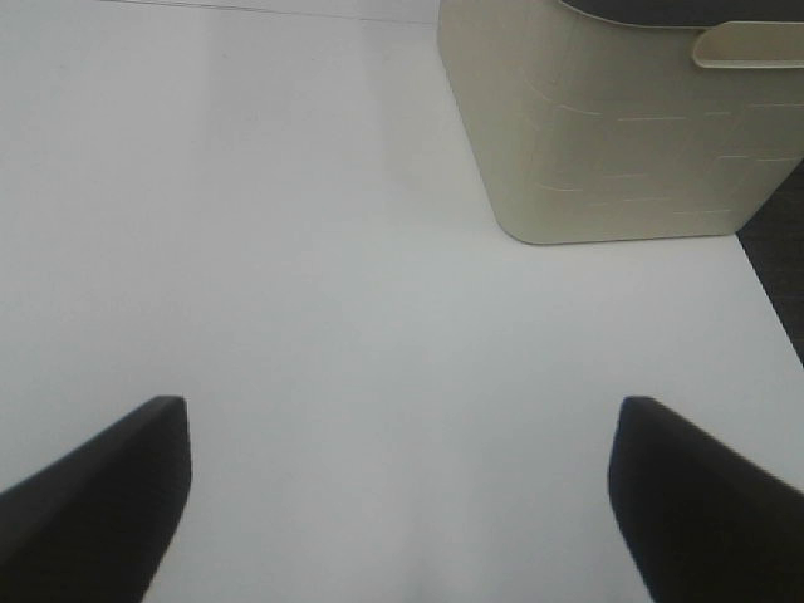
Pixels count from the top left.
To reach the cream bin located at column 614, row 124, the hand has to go right.
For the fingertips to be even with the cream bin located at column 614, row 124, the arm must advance 28.9 centimetres.
